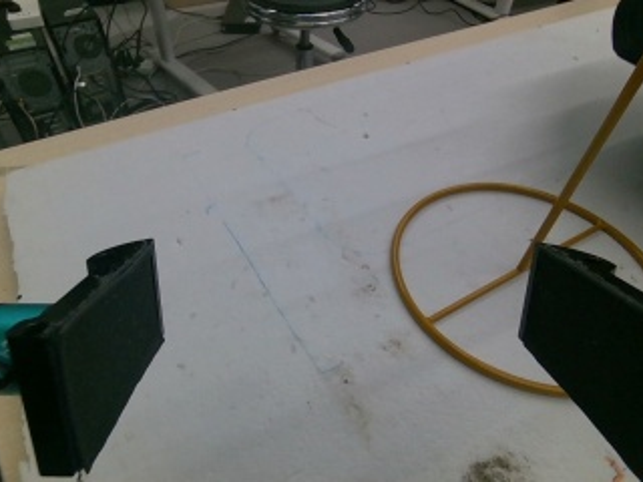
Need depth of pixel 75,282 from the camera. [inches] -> approx. 10 inches
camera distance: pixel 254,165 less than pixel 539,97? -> yes
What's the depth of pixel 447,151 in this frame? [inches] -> approx. 14 inches
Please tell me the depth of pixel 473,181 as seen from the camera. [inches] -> approx. 13 inches
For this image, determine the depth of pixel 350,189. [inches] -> approx. 13 inches
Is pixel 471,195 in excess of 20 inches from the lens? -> no
